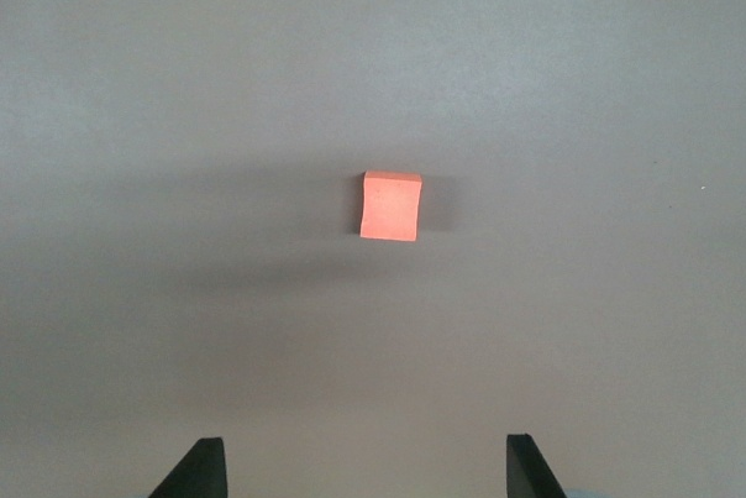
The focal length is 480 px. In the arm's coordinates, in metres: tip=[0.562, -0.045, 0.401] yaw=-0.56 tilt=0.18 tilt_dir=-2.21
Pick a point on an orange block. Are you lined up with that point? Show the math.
Orange block: pixel (390, 205)
Going straight down, the gripper lands at: (389, 226)
Error right in the image: about 0.002 m
Error up in the image: about 0.023 m
Image right, in the arm's axes = (cos(yaw), sin(yaw)) = (cos(-0.56), sin(-0.56)) = (0.847, -0.531)
Image up, in the arm's axes = (-sin(yaw), cos(yaw)) = (0.531, 0.847)
Move = error right * image right + error up * image up = 0.002 * (0.847, -0.531) + 0.023 * (0.531, 0.847) = (0.014, 0.018) m
Goal = tip + move = (0.562, -0.045) + (0.014, 0.018) = (0.576, -0.027) m
Distance to move = sqrt(0.014^2 + 0.018^2) = 0.023 m
Lined up (within 0.02 m)? 0.023 >= 0.02, so no
